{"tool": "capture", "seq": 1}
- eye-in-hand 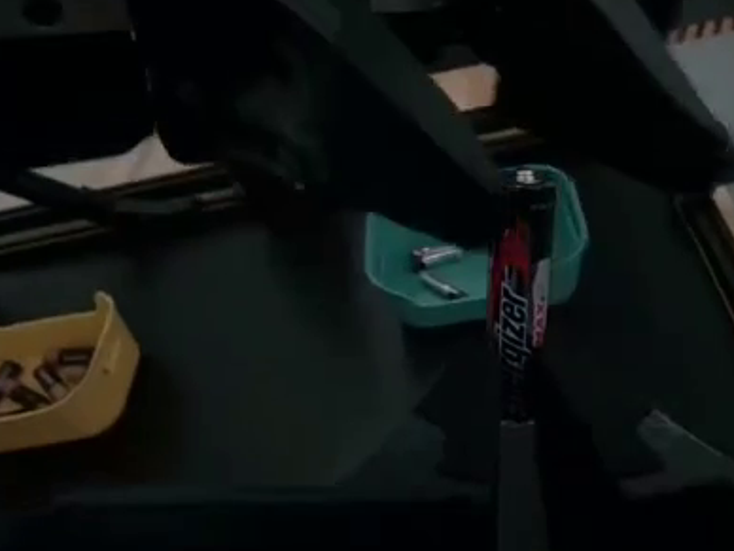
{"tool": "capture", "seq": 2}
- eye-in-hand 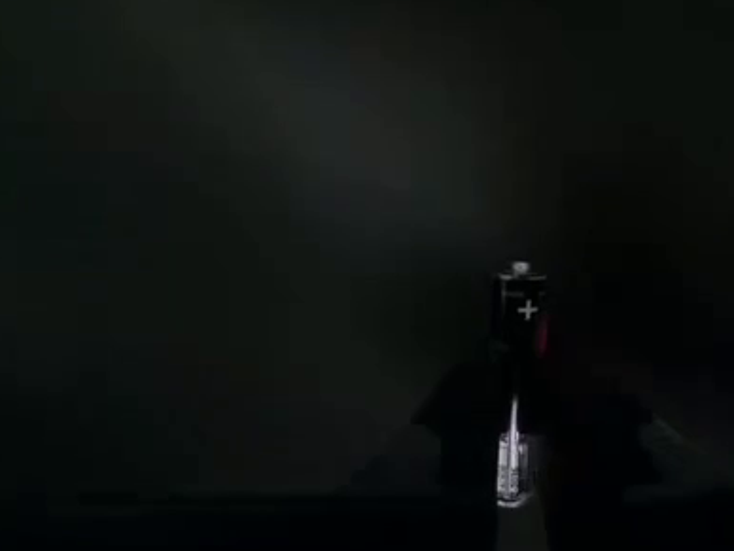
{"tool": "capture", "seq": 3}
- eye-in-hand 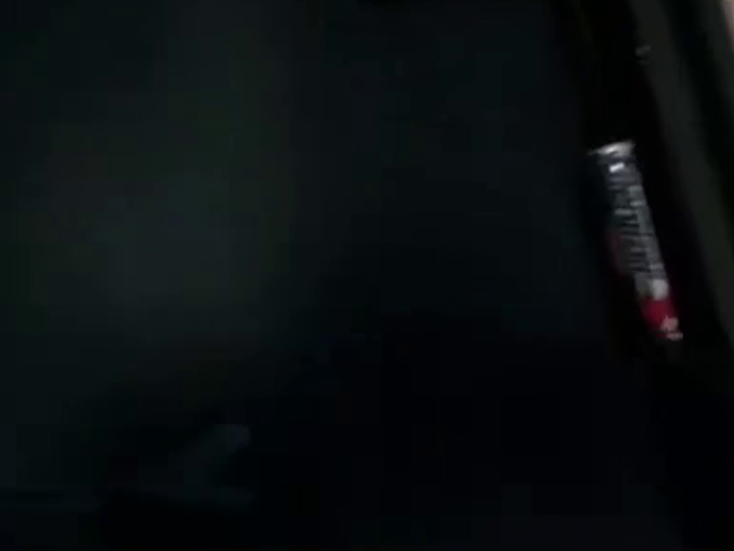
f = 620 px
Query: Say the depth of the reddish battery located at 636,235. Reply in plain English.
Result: I'd say 11.4 centimeters.
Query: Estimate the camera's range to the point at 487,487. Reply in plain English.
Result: Estimated at 11.8 centimeters.
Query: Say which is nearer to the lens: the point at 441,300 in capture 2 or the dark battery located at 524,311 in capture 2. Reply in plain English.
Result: The dark battery located at 524,311 in capture 2 is the nearer one.
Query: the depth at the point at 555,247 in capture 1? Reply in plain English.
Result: Roughly 47.1 centimeters from the viewpoint.
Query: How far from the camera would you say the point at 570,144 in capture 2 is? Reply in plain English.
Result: It's roughly 13.4 centimeters from the lens.
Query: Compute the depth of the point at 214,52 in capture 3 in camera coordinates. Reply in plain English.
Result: The camera is 12.2 centimeters from the point at 214,52 in capture 3.
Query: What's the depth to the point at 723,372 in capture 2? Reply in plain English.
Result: 12.7 centimeters.
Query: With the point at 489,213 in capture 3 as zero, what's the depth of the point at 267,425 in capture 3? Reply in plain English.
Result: -4.8 centimeters.
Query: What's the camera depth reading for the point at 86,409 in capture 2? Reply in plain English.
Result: Depth: 19.2 centimeters.
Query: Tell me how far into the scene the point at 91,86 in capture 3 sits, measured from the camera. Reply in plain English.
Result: I'd say 12.1 centimeters.
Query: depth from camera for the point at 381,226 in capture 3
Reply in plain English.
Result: Around 12.1 centimeters.
